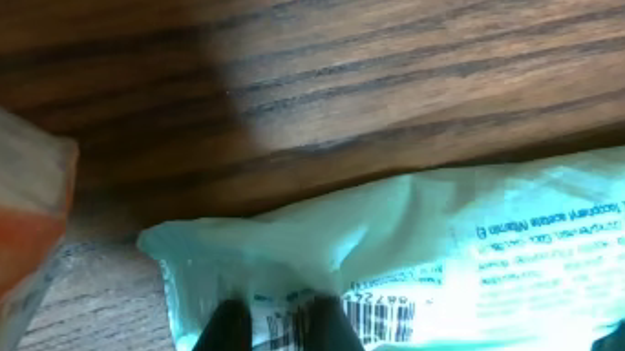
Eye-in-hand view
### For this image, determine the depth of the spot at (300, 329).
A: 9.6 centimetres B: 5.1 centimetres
A

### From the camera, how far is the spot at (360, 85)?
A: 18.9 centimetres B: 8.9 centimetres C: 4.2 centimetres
B

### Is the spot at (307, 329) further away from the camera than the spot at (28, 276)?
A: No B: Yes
B

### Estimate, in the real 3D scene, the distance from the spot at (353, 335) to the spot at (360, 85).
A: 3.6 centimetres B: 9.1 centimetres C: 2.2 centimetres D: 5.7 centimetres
A

